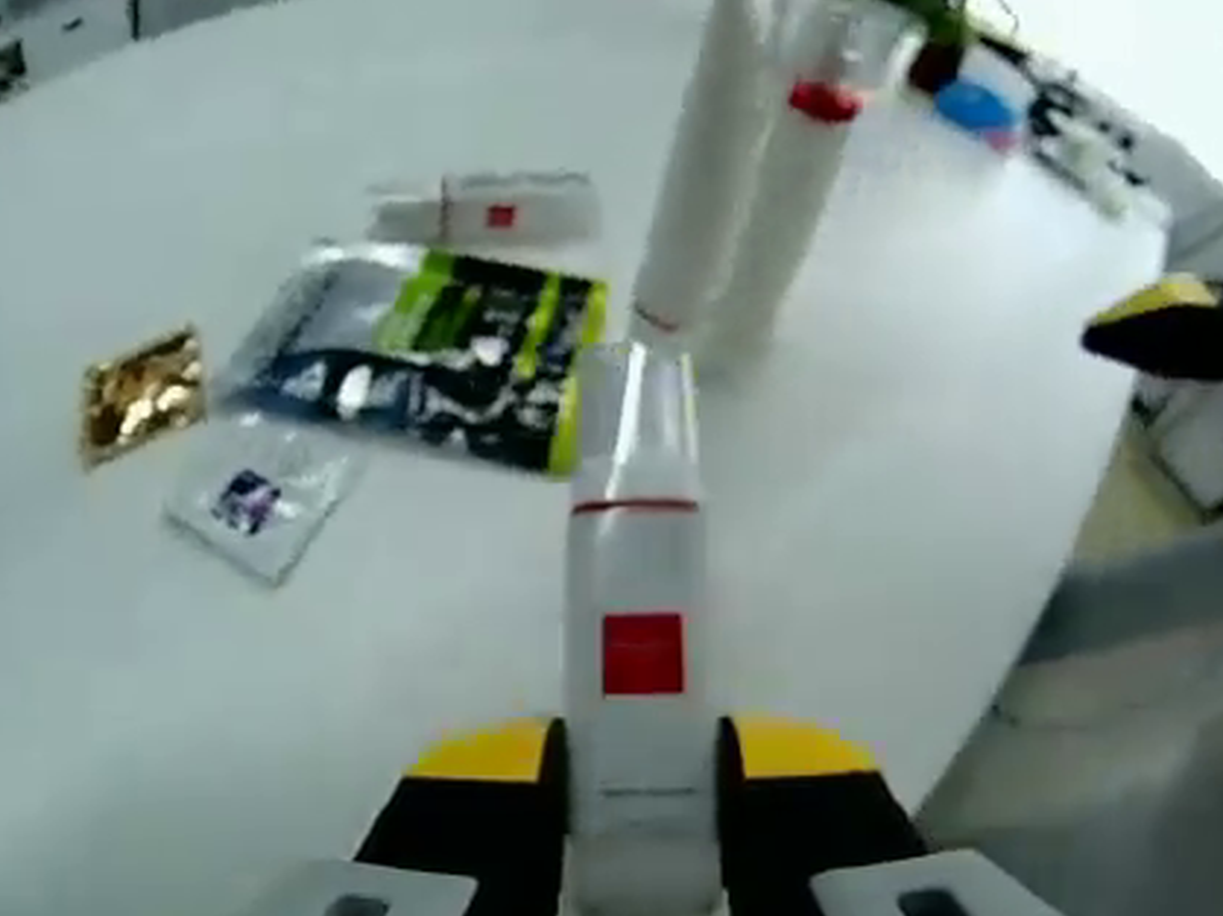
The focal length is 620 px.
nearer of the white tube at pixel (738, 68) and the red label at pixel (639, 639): The red label
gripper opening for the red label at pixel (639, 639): 1.5 centimetres
